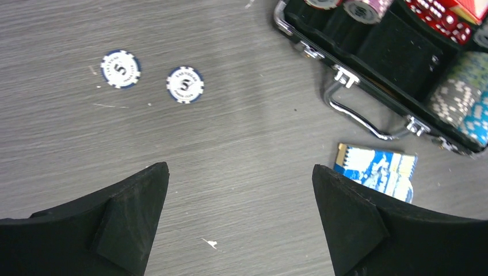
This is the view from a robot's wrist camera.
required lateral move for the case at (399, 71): right
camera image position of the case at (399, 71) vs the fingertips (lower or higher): higher
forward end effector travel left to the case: 6.4in
